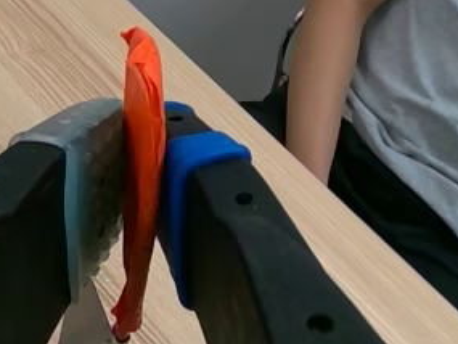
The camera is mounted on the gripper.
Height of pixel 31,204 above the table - 339 millimetres
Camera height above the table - 420 millimetres
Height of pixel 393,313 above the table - 0 millimetres
